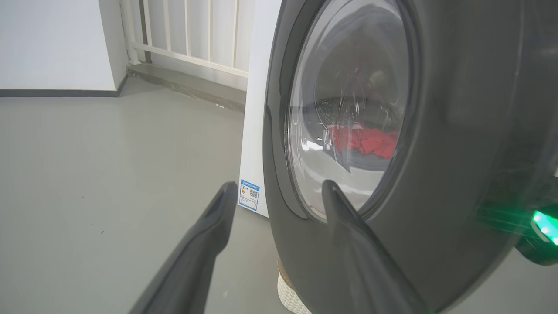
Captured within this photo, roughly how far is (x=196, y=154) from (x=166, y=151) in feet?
0.411

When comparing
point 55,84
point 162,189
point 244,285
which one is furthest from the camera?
point 55,84

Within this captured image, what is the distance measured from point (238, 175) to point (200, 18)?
78.8 centimetres

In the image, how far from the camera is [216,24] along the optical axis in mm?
998

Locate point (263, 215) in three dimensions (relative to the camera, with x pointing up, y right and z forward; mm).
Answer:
(-206, -47, 684)

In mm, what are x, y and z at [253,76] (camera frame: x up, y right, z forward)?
(170, -56, 477)

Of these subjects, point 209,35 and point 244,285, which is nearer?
point 244,285

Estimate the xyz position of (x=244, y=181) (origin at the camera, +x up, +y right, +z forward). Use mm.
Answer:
(-89, -101, 644)

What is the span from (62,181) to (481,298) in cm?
133.3

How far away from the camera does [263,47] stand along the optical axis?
0.432 metres

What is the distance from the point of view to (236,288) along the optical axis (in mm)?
497

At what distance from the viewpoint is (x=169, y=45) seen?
112.0 centimetres

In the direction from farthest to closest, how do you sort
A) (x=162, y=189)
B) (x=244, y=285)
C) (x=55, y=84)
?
(x=55, y=84) → (x=162, y=189) → (x=244, y=285)

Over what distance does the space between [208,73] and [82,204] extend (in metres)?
0.857

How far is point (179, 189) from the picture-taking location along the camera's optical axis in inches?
28.99

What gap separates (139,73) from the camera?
3.954 ft

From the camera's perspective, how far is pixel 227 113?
1192 millimetres

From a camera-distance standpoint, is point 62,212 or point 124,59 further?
point 124,59

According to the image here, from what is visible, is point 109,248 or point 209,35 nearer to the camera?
point 109,248

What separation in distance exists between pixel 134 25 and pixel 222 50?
1.663 ft

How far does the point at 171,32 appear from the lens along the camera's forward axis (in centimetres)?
108.1

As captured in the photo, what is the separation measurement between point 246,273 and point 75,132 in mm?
972

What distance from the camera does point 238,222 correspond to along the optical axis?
2.170ft
